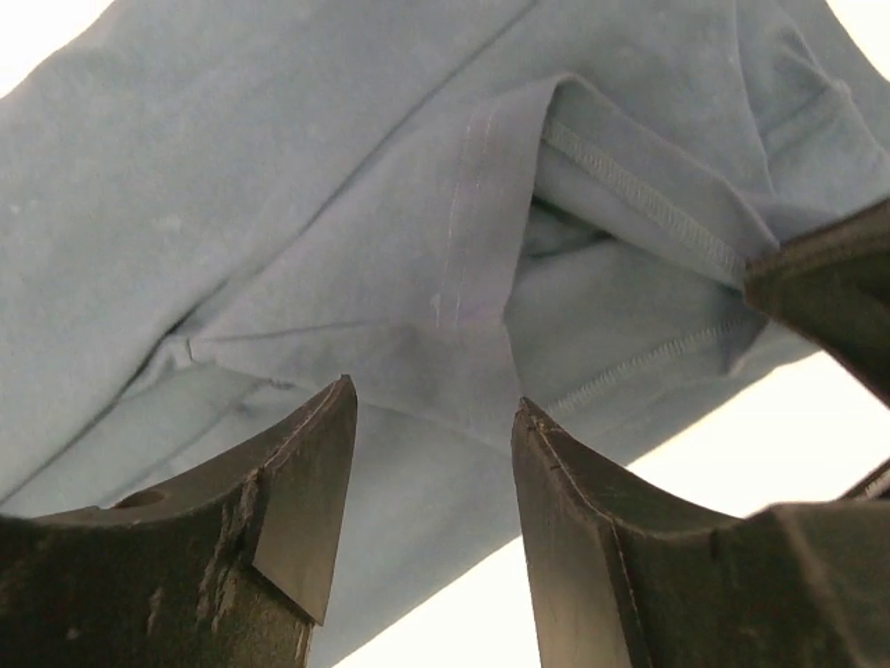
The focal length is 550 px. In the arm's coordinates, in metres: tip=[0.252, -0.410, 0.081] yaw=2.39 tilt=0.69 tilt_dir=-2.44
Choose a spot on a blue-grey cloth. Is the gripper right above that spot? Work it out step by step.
Blue-grey cloth: at (462, 205)
Spot straight below the gripper: (418, 367)
Offset right in the picture ≈ 0.016 m
Offset up in the picture ≈ 0.056 m
Picture right, in the arm's axes = (cos(yaw), sin(yaw)) = (cos(2.39), sin(2.39)) = (-0.731, 0.683)
Picture up, in the arm's axes = (-sin(yaw), cos(yaw)) = (-0.683, -0.731)
Move = offset right × picture right + offset up × picture up = 0.016 × (-0.731, 0.683) + 0.056 × (-0.683, -0.731) = (-0.050, -0.030) m
New position = tip + move = (0.252, -0.410) + (-0.050, -0.030) = (0.202, -0.440) m
Distance to move = √((-0.050)² + (-0.030)²) = 0.058 m
Lined up (within 0.02 m)? 0.058 ≥ 0.02, so no
